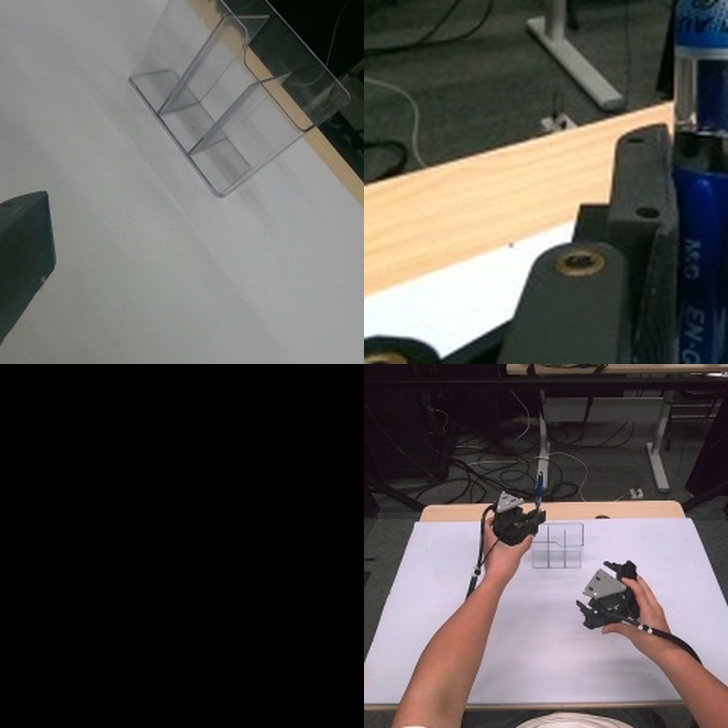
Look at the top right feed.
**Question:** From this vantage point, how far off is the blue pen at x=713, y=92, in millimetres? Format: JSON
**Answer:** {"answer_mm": 92}

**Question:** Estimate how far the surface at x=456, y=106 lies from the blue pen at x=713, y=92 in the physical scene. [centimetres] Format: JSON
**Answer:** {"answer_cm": 148.2}

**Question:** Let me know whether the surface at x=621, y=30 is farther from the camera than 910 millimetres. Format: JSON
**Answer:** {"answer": true}

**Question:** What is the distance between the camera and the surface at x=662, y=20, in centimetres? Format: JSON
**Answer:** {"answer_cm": 195.0}

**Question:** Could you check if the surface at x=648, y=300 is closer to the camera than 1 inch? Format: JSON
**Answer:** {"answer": false}

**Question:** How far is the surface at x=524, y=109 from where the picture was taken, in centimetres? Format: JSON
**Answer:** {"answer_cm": 154.4}

